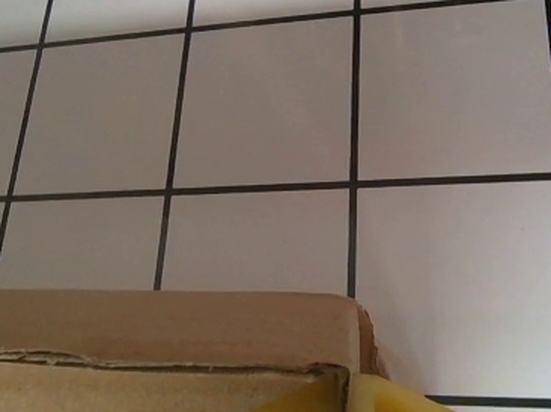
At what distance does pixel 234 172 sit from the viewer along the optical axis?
0.315 metres

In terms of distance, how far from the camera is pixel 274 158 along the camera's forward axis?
1.018ft

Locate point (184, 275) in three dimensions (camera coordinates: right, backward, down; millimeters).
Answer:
(-45, -306, 35)

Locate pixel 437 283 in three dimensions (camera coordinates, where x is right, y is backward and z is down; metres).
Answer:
(0.074, -0.266, 0.035)

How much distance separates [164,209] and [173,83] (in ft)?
0.247

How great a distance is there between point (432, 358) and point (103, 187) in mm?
197

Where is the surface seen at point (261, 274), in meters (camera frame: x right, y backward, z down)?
(-0.006, -0.293, 0.033)

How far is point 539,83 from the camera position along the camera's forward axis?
0.279 metres

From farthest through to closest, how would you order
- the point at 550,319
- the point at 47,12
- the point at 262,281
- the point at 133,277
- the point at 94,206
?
the point at 47,12
the point at 94,206
the point at 133,277
the point at 262,281
the point at 550,319

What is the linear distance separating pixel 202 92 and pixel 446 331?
7.21 inches

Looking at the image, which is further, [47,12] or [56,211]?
[47,12]

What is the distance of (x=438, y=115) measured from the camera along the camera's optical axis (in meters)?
0.290

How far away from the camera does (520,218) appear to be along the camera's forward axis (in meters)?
0.263

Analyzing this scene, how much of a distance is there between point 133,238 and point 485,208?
0.180 metres

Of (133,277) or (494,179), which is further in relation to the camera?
(133,277)

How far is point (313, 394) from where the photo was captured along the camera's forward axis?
0.085 meters

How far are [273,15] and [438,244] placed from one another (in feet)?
0.530

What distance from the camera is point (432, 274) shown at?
0.268 m

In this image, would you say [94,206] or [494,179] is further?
[94,206]

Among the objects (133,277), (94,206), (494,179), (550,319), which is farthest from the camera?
(94,206)

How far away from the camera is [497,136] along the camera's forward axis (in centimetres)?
27.8

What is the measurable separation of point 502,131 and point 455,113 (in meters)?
0.025

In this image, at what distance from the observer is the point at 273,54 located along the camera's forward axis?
33.0 cm
